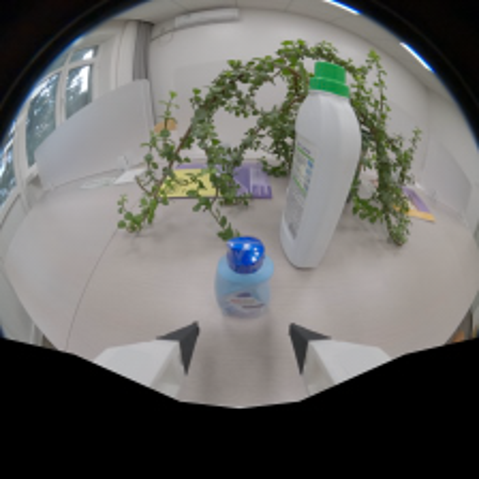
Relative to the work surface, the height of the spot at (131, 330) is 0.000 m.
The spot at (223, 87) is 0.219 m above the work surface.
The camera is 0.208 m above the work surface.
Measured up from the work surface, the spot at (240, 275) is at 0.089 m.
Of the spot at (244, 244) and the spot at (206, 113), the spot at (244, 244) is lower.
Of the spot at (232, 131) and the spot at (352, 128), the spot at (352, 128) is higher.
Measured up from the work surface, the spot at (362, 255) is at 0.000 m.
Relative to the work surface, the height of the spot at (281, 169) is 0.015 m.
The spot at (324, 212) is 0.100 m above the work surface.
